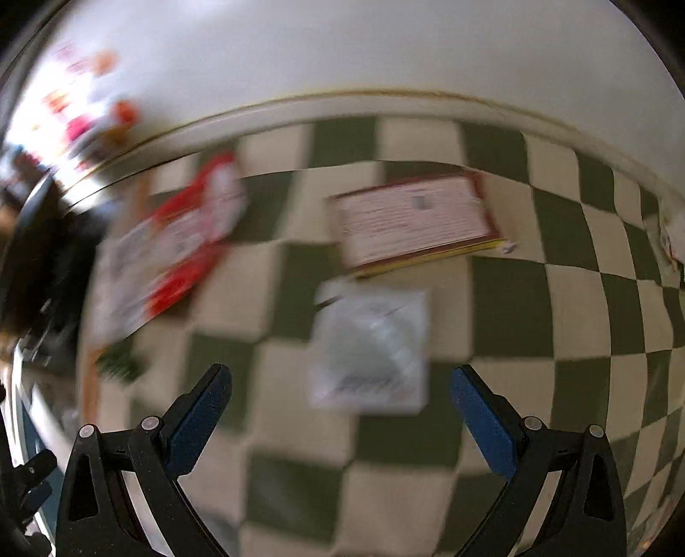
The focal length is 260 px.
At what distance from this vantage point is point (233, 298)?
0.218m

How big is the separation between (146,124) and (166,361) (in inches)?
15.06

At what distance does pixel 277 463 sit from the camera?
16.8 cm

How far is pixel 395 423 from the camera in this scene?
0.169 meters

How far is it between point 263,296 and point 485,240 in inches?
7.53

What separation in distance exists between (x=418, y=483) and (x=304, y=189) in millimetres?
275

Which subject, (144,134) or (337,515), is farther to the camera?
(144,134)

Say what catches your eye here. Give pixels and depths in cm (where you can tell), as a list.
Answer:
- checkered cloth [535,326]: 17.5 cm
- flat box [413,218]
- red-and-white wrapper [180,239]: 24.0 cm
- clear plastic packet [370,347]

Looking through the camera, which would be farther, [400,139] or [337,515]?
[400,139]

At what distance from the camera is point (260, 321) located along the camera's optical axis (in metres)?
0.208

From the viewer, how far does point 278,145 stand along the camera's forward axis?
27.3cm

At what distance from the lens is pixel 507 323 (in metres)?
0.180

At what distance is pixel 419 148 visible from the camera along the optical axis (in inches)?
9.67

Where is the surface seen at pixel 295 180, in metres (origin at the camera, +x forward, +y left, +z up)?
(0.252, 0.047, 0.110)

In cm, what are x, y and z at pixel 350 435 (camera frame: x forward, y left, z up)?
(17.0, -0.6, -10.6)

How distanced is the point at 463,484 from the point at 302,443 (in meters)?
0.129

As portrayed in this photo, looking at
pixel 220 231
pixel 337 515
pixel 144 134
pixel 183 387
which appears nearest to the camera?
pixel 337 515

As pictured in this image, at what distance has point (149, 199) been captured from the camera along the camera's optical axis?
28.2cm
